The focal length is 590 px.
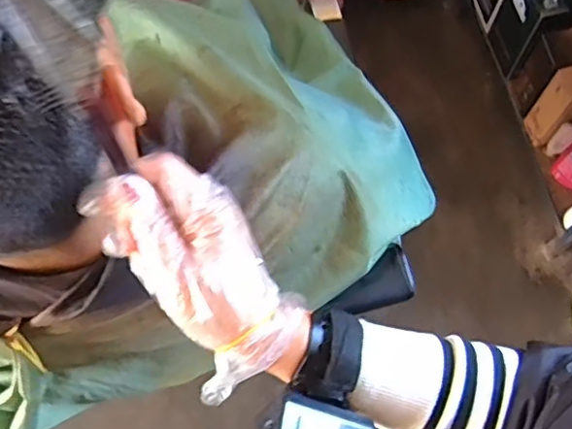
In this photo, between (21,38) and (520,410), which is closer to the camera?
(21,38)

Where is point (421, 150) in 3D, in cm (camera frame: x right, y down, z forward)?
(39.3, -18.2, 166.2)

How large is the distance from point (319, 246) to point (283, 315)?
0.610 ft

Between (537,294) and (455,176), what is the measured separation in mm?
389

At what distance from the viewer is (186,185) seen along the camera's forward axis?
1.153 feet

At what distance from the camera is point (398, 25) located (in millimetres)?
1633

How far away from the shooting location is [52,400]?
55.2 cm

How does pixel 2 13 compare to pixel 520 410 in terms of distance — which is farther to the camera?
pixel 520 410

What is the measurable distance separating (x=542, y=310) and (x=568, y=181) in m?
0.326

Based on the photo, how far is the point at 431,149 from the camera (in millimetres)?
1614

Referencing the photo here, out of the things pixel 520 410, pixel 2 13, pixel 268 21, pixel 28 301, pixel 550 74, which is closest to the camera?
pixel 2 13

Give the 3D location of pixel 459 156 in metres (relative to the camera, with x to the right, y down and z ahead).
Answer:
(0.482, -0.160, 1.585)

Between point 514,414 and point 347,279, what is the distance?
0.225 meters

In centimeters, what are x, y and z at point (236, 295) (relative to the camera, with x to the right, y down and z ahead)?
(-2.7, 4.7, 35.0)

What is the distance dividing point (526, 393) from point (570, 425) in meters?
0.056

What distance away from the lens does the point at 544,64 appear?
130.5 cm

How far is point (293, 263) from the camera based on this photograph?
1.765ft

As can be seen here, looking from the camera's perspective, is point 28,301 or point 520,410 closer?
point 520,410

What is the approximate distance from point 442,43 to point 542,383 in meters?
1.440

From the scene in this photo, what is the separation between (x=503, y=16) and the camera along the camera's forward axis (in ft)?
4.663

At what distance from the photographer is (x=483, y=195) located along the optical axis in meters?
1.556

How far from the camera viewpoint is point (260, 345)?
13.93 inches

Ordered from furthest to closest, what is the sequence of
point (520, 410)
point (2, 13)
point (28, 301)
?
1. point (28, 301)
2. point (520, 410)
3. point (2, 13)
